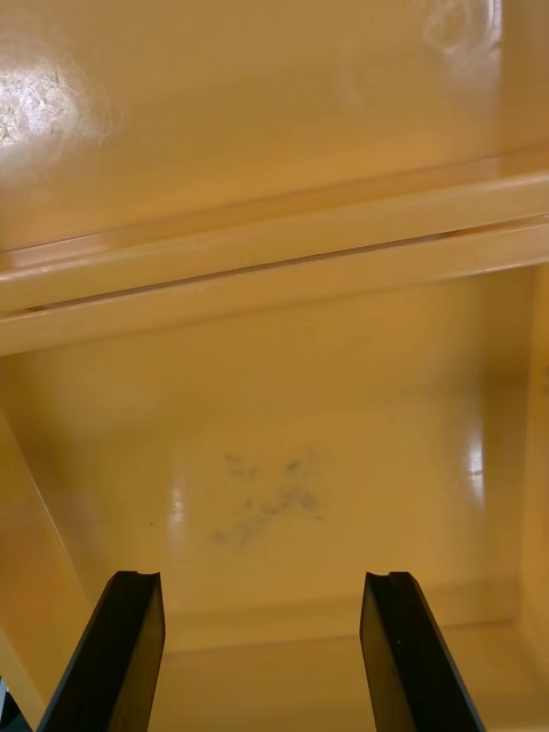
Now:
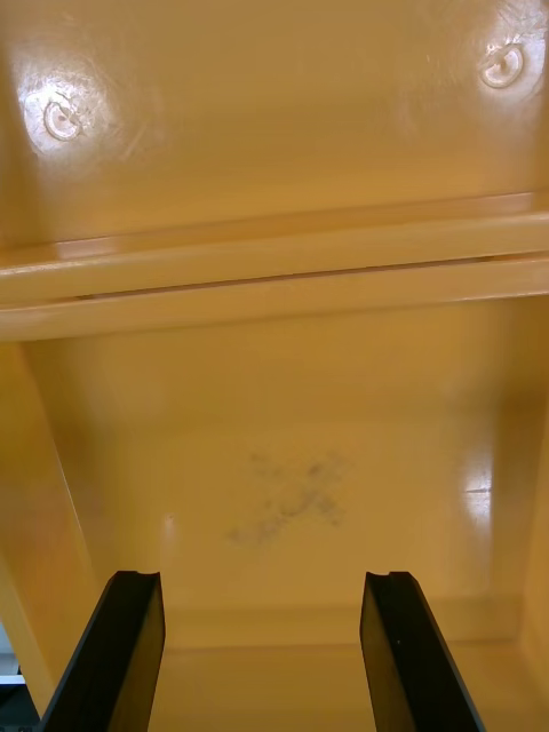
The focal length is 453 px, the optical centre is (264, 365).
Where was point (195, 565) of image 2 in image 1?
[182, 570]
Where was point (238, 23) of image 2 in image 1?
[159, 0]
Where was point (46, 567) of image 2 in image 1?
[26, 586]
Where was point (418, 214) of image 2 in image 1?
[370, 192]
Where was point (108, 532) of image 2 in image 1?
[90, 544]
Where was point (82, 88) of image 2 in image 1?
[3, 86]
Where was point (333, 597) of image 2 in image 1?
[326, 592]
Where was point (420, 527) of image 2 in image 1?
[408, 516]
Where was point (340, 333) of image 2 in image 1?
[304, 324]
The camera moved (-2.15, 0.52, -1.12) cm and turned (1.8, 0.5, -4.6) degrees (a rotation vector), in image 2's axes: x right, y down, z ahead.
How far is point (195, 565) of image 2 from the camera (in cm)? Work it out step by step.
In image 1: (182, 570)
Lens distortion: small
With the camera's turn undone = (182, 570) rotated by (-1.8, -0.5, 4.6) degrees = (160, 580)
Disparity in x = 160 - 195 = -35 px
Pixels from centre = 160 - 264 = -104 px
Depth = (focal length × move right - pixels from centre × move ahead) / disparity = (453 × (-2.15) - (-104) × (-1.12)) / (-35) = (-973.95 - 116.48) / (-35) = -1090.43 / (-35) = 31.2 cm
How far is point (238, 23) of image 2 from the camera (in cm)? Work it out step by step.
In image 1: (159, 0)
Lens distortion: too large to triangulate
Depth ≈ 19.8 cm
